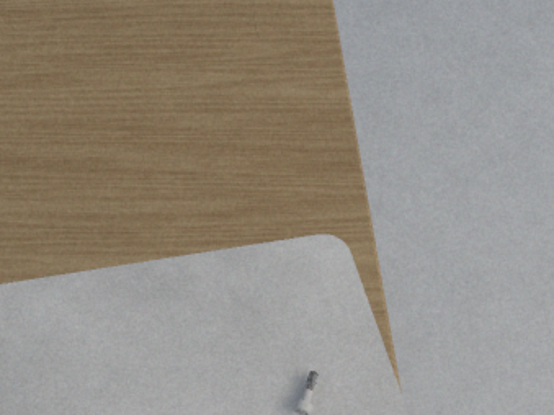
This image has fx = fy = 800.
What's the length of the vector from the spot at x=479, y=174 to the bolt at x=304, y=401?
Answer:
135.4 cm
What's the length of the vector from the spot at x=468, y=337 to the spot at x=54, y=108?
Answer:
113.7 cm
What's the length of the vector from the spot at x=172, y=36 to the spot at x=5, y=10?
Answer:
9.8 cm
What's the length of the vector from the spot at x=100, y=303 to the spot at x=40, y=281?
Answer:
3.0 cm
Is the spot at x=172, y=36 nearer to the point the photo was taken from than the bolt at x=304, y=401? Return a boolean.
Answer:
false
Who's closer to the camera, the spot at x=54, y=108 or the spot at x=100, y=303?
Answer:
the spot at x=100, y=303
